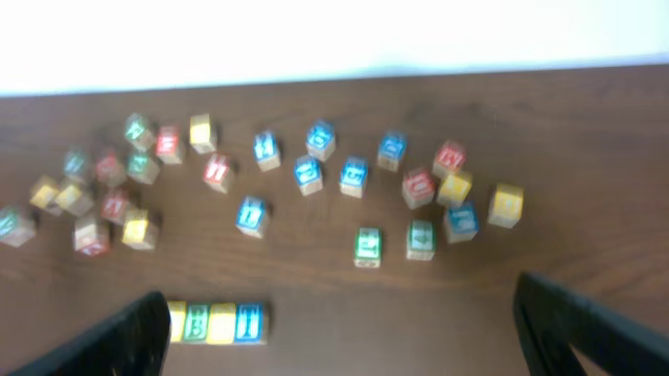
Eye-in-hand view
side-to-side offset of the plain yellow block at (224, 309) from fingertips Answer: left by 4.9 inches
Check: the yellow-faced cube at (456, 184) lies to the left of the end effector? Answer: no
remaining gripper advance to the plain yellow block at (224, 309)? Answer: 8.7 inches
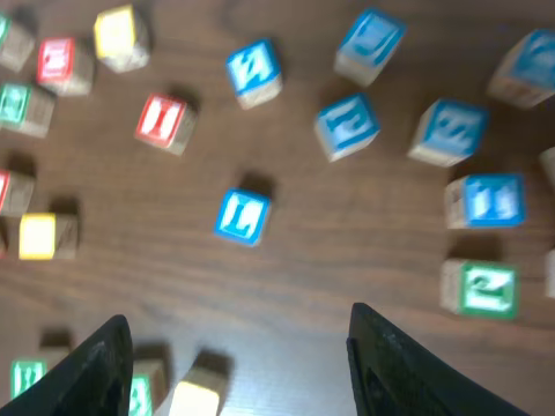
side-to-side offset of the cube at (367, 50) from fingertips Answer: right by 3.4 inches
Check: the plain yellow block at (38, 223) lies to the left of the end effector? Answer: yes
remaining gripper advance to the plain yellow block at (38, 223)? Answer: 7.1 inches
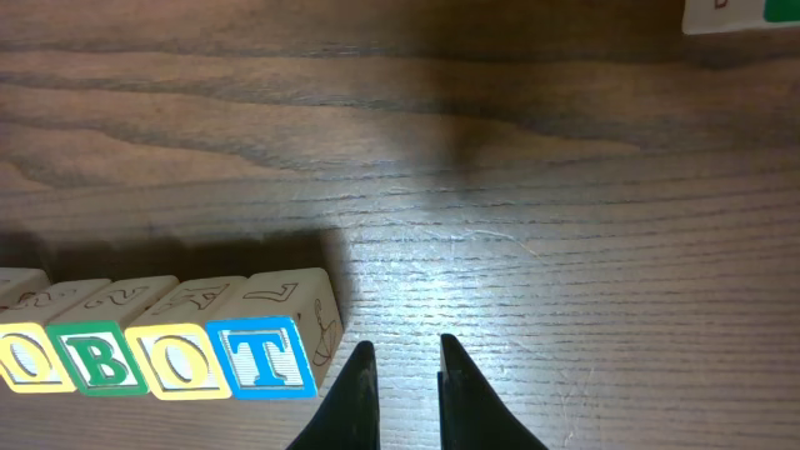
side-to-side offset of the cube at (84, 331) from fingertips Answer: left by 4.0 inches
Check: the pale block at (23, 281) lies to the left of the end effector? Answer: yes
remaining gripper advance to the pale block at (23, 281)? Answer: 2.4 inches
